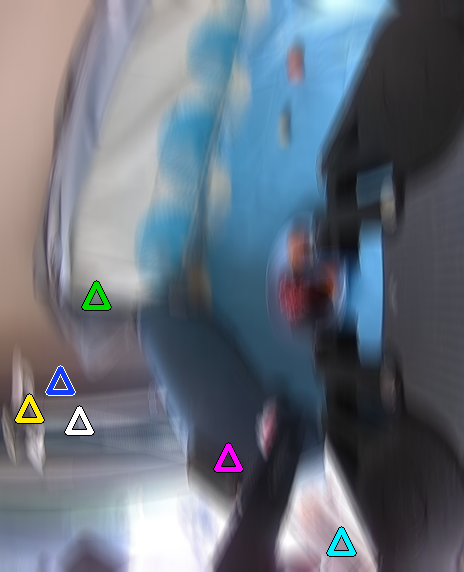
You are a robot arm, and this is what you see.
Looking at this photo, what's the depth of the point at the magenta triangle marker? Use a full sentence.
The point at the magenta triangle marker has a depth from the camera of 44.5 cm.
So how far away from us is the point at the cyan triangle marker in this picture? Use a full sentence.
The distance from the camera to the point at the cyan triangle marker is 82.3 cm.
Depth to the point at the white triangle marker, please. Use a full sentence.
The distance between the lens and the point at the white triangle marker is 81.8 cm.
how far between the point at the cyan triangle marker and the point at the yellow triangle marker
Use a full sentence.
A straight line from the point at the cyan triangle marker to the point at the yellow triangle marker would be 124.6 cm long.
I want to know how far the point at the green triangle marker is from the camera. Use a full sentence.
The depth at the point at the green triangle marker is 86.1 cm.
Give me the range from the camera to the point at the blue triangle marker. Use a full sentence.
From the lens, the point at the blue triangle marker is about 107.9 cm away.
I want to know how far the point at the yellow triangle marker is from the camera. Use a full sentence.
The camera sees the point at the yellow triangle marker at a depth of 76.2 cm.
